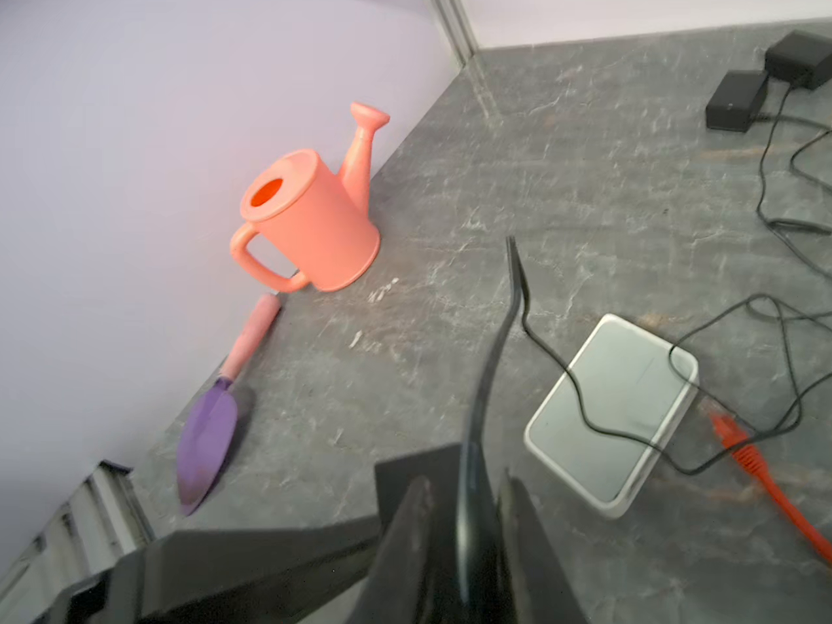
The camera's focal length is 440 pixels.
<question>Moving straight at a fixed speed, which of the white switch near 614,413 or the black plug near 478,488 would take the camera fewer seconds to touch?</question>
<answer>the black plug</answer>
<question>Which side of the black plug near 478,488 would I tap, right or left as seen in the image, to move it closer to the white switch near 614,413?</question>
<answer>left</answer>
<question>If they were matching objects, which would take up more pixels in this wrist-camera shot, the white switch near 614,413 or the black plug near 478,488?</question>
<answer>the black plug</answer>
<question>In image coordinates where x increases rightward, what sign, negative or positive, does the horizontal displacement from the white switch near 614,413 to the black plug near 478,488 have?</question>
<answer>negative</answer>
